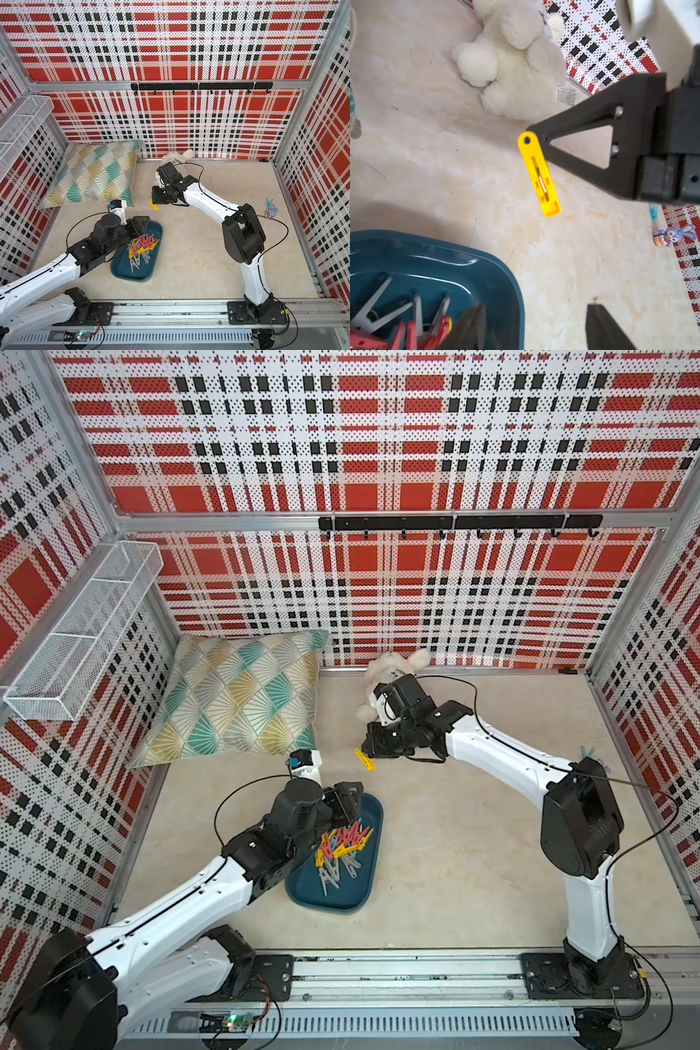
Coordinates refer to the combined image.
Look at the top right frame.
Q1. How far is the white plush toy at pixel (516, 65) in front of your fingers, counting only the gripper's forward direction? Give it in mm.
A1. 288 mm.

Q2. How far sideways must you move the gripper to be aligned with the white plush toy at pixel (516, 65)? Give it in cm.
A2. 2.5 cm to the left.

